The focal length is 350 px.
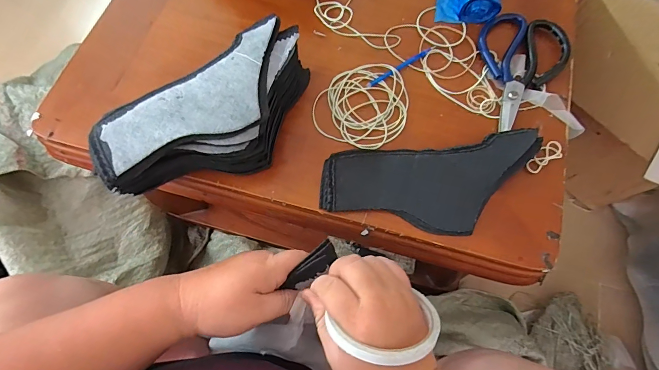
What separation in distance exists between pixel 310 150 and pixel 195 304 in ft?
0.667

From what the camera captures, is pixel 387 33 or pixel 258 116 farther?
pixel 387 33

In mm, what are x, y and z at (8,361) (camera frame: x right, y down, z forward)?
(-215, 118, 233)

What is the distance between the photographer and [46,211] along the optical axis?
0.641 metres

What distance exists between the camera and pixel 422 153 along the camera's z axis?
1.276ft

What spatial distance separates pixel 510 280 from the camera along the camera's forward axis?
15.38 inches

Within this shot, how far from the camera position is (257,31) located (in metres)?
0.378

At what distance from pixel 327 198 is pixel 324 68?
0.175 m

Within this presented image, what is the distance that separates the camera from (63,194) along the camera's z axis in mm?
663

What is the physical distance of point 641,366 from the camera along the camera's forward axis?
2.122 ft

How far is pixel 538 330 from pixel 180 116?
0.722 m

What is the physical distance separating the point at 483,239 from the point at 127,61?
0.477 m

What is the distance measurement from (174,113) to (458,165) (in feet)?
0.976

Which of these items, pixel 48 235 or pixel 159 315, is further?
pixel 48 235

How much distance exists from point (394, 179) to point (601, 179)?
583 millimetres

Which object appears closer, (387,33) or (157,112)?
(157,112)

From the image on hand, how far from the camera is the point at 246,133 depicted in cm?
34.3

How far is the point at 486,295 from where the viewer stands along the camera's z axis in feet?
2.116

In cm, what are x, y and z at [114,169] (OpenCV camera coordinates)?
(-19.4, -1.4, 31.5)

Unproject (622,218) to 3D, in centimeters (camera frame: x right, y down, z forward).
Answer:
(63.7, 7.2, 75.6)

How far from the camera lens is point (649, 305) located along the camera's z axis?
62.6 cm

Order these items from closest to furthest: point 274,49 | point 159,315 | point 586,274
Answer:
point 159,315 < point 274,49 < point 586,274

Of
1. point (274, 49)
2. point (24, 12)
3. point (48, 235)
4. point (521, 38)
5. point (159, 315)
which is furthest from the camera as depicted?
point (24, 12)
